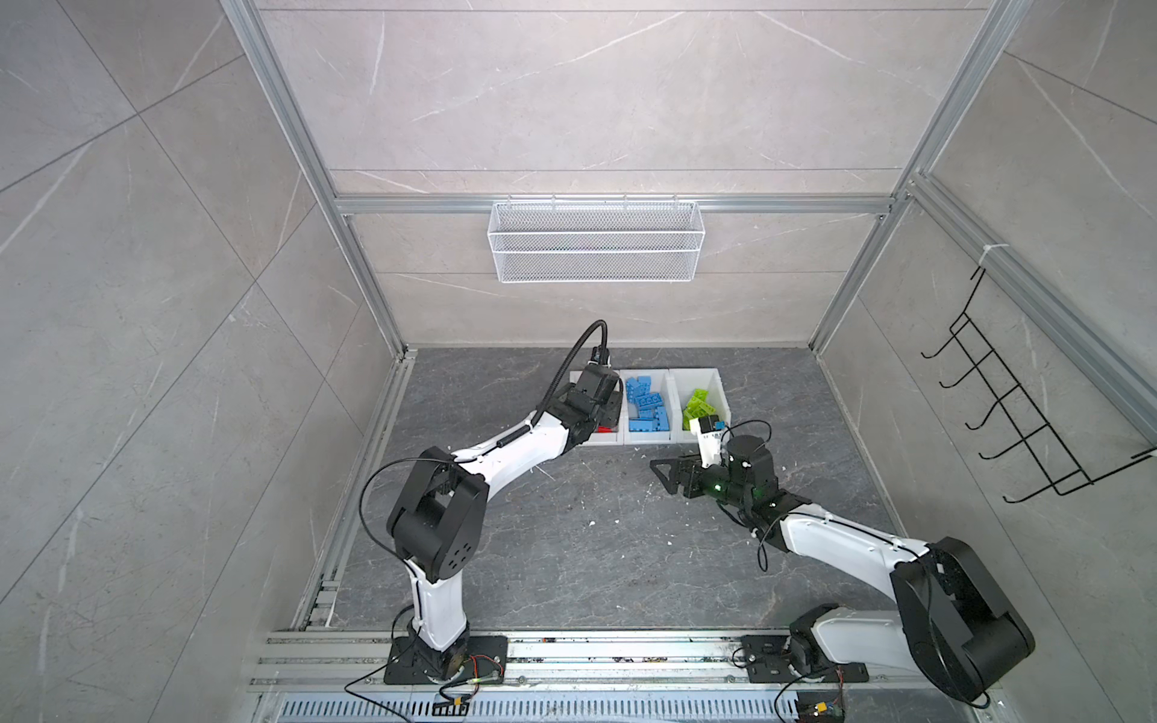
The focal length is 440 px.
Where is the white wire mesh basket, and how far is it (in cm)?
(668, 250), 89.6 cm
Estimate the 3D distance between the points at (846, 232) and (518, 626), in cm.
108.7
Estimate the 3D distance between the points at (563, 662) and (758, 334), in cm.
95.5
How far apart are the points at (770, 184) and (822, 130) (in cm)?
12.3
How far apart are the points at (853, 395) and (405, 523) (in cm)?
110.3
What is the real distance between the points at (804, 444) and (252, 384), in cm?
112.2
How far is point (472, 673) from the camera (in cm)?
72.9
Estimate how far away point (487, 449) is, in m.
0.550
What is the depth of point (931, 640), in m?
0.434
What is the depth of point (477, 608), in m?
0.810
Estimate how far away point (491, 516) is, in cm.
92.2
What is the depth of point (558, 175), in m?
0.897
